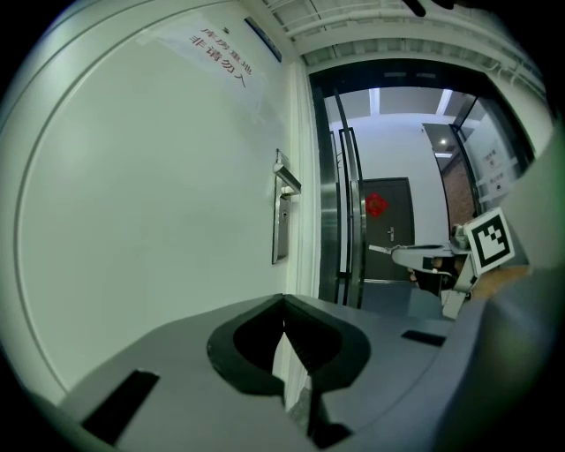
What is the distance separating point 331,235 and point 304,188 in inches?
12.53

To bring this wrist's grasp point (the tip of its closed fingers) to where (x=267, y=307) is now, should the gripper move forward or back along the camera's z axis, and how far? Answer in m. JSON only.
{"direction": "back", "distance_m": 0.025}

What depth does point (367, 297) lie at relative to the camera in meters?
1.92

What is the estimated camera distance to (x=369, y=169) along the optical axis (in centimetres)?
271.9

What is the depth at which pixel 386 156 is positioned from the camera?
2.54m

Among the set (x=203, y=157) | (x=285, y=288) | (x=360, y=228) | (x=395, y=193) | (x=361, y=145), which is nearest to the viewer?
(x=203, y=157)

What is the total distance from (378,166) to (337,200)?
3.11 metres

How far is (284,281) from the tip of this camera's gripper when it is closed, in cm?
29.8

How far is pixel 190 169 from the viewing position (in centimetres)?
16.8

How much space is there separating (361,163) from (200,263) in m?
3.71

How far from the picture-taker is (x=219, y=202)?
0.21 metres

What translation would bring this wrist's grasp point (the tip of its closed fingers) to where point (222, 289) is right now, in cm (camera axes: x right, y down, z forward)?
(-11.1, 5.7, 10.2)

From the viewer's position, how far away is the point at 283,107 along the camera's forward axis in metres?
0.42

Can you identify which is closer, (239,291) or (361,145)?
(239,291)

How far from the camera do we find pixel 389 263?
7.850 feet

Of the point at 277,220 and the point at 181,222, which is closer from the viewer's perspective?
the point at 181,222

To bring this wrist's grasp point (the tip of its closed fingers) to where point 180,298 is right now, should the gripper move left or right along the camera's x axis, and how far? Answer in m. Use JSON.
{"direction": "left", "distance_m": 0.150}

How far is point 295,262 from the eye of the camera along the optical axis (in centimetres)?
39.8

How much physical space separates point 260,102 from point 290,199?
30.8 cm

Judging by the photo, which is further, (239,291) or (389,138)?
(389,138)

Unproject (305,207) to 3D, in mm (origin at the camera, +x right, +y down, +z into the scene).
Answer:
(84, -63, 447)

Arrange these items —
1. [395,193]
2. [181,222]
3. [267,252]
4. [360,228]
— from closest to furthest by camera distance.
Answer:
[181,222]
[267,252]
[360,228]
[395,193]

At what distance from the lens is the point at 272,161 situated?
1.154 ft

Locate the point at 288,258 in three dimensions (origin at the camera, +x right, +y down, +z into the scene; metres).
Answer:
(0.021, 0.098, 0.402)

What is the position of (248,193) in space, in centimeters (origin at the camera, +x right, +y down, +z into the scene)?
(-7.0, -7.0, 27.5)

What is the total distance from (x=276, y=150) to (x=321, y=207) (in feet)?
1.34

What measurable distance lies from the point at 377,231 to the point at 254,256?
124.19 inches
